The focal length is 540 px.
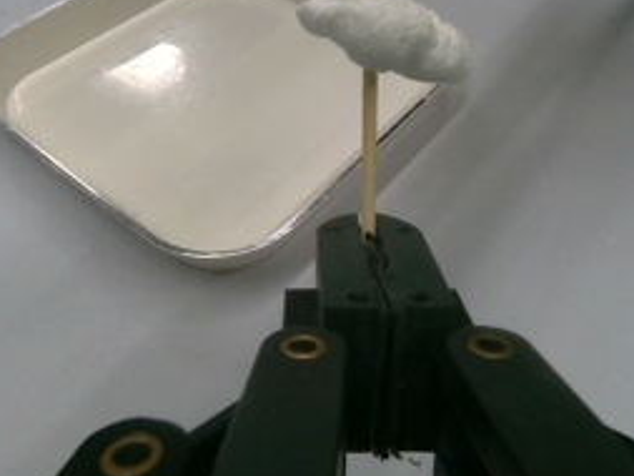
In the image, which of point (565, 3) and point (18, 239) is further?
point (565, 3)

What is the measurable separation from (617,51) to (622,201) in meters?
0.09

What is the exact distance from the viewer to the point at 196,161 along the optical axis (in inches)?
7.63

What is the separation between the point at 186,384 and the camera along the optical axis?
0.483ft

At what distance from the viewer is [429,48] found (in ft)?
0.32

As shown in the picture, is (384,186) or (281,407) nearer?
(281,407)

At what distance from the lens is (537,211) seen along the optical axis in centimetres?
18.9

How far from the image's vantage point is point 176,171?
19.0cm

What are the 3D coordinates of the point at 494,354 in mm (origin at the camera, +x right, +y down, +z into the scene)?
(23, 15, 71)

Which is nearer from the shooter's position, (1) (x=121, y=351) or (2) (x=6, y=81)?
(1) (x=121, y=351)

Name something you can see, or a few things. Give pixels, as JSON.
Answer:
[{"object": "thin wooden skewer", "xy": [372, 164]}]

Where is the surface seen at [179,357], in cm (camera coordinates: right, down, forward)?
(-3.9, 3.3, 15.2)

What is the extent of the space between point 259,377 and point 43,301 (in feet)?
0.39

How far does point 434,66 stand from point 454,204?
9.2 centimetres

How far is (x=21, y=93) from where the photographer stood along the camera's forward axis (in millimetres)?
211

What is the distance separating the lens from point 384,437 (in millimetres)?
83

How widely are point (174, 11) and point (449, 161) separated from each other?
0.15 metres

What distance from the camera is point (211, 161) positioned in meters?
0.19
